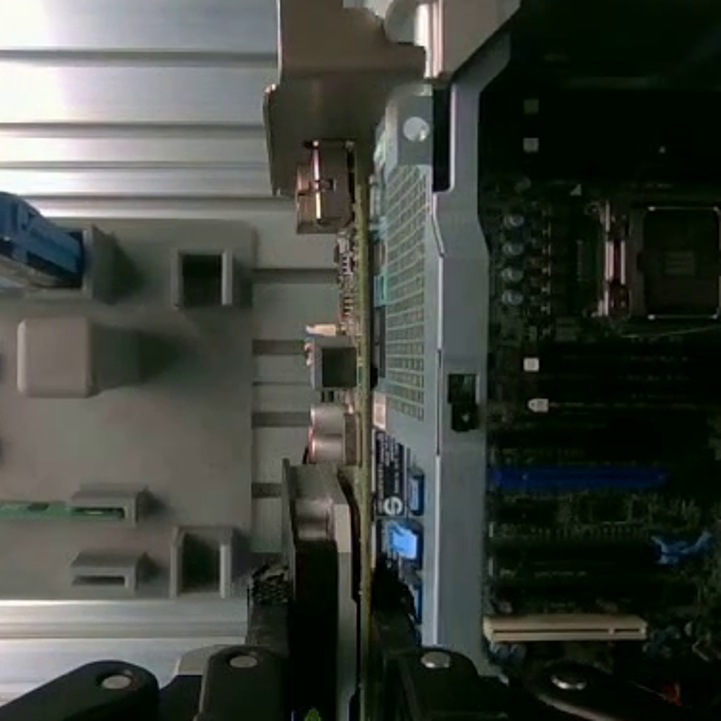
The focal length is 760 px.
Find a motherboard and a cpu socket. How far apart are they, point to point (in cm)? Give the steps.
Motherboard: pixel (697, 501), depth: about 41.2 cm
Cpu socket: pixel (679, 252), depth: about 40.4 cm
Difference in the image plane: about 13.6 cm
Depth difference = 41.2 - 40.4 = 0.8 cm
Distance = sqrt(difference in the image plane^2 + depth difference^2) = sqrt(13.6^2 + 0.8^2) = 13.6 cm
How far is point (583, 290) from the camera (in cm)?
40.6
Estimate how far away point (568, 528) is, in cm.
41.0
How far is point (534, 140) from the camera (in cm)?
38.5
